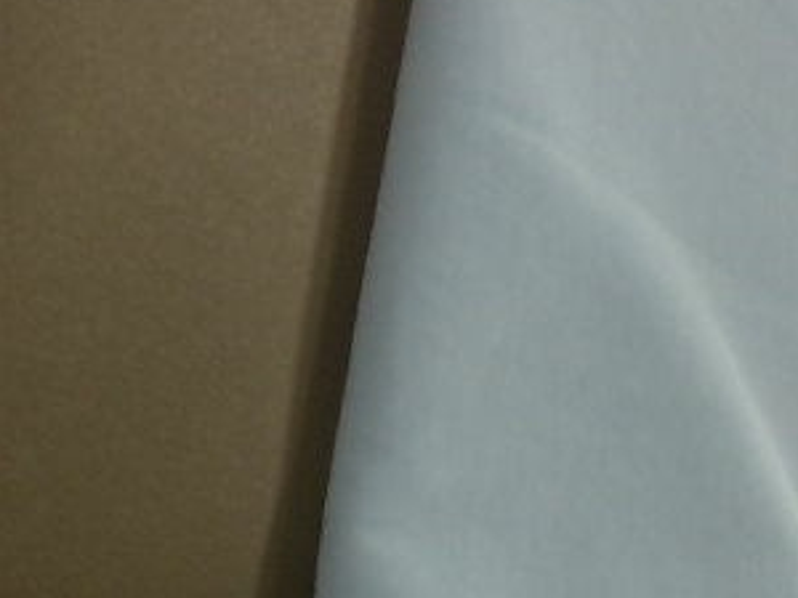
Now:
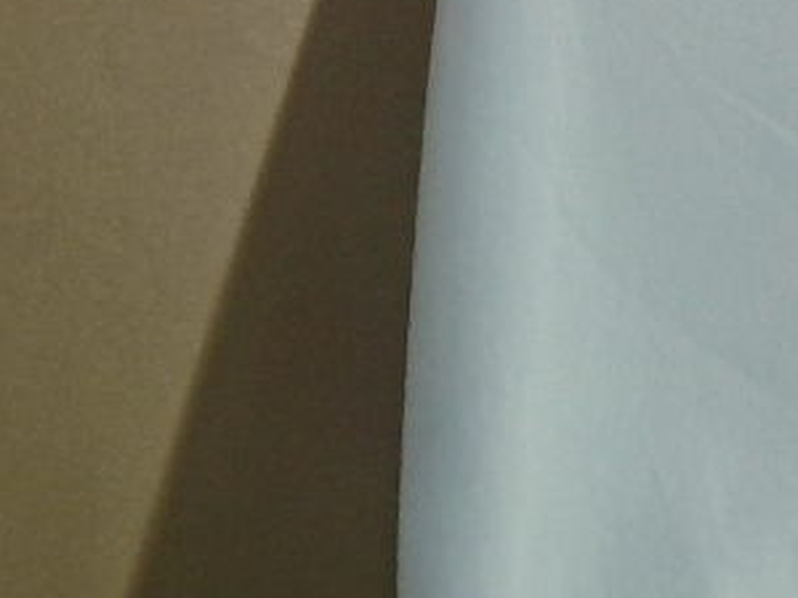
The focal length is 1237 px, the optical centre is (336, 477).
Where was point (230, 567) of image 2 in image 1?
[10, 400]
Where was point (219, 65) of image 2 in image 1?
out of view
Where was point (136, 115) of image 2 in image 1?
out of view
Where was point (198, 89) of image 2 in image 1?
out of view
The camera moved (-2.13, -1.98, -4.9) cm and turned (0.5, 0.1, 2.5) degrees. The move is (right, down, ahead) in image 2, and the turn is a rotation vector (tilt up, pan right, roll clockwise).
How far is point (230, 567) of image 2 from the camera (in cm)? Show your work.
In image 1: (10, 400)
Lens distortion: small
Without the rotation = (10, 400) rotated by (-0.5, -0.1, -2.5) degrees = (5, 425)
Disparity in x = 5 - 230 = -225 px
Pixels from centre = 5 - 336 = -331 px
Depth = (focal length · move right - pixels from centre · move ahead) / disparity = (1237 · (-2.13) - (-331) · (-4.9)) / (-225) = (-2634.81 - 1621.9) / (-225) = -4256.71 / (-225) = 18.9 cm
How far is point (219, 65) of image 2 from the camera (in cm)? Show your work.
In image 1: out of view, so can't triangulate
Estimated depth ≈ 18.9 cm
